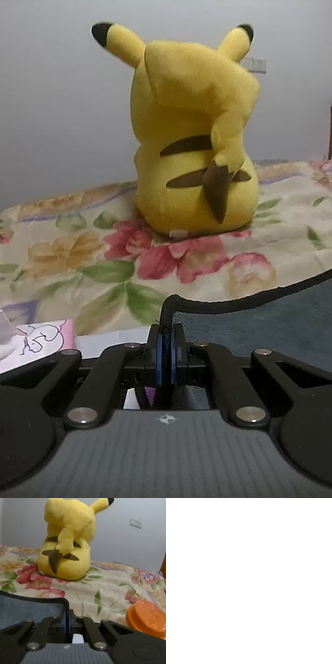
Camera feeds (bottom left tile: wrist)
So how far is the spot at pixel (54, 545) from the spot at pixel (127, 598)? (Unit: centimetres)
36.9 centimetres
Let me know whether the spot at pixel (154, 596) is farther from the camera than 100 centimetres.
no
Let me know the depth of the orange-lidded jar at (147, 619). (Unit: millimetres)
132 millimetres
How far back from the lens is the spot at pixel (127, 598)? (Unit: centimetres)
45.5 centimetres
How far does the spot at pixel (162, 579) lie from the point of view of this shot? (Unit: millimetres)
674 millimetres
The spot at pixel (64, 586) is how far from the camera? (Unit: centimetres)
42.9 centimetres
